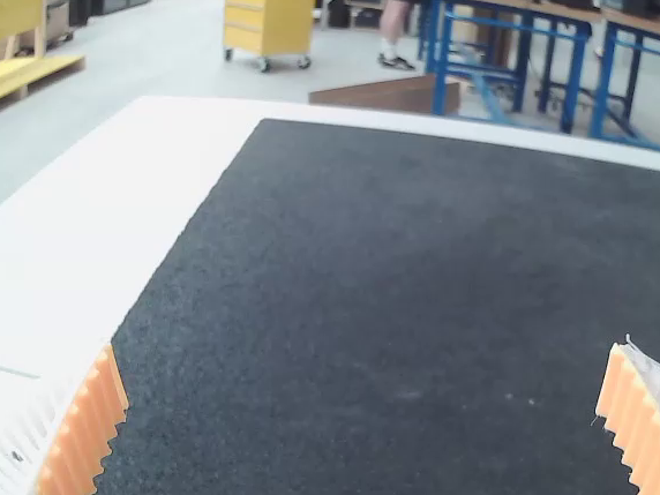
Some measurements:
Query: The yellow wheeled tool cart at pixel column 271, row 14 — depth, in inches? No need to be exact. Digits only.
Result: 165
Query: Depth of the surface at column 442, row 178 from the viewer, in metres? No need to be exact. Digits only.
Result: 0.79
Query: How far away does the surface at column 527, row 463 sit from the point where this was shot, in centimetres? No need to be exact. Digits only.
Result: 36
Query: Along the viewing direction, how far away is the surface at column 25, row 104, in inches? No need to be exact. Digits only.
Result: 135
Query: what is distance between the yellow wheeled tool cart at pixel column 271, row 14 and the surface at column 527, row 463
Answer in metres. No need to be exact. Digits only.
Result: 4.27
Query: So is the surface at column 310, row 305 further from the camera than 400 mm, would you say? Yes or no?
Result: yes
